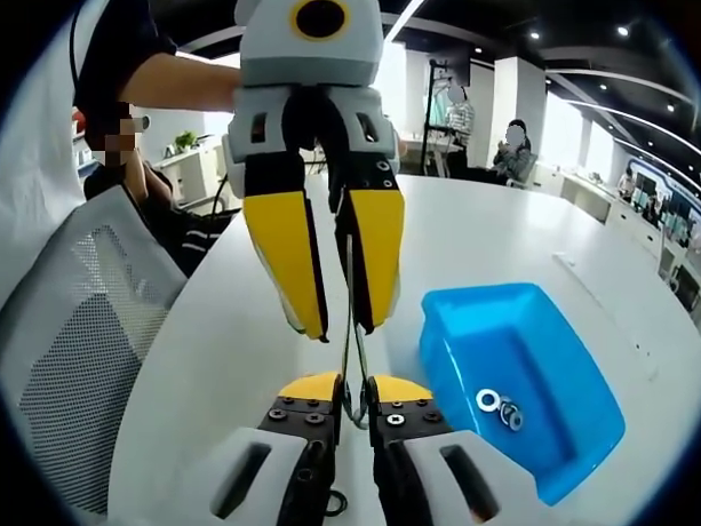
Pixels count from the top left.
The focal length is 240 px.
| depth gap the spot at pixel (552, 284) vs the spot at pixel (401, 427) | 187 mm |
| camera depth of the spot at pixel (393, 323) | 212 mm |
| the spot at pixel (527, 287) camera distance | 173 mm |
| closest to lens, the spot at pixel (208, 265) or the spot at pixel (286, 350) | the spot at pixel (286, 350) |
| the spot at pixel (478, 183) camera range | 677 mm |
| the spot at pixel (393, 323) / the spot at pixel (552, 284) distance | 251 mm |
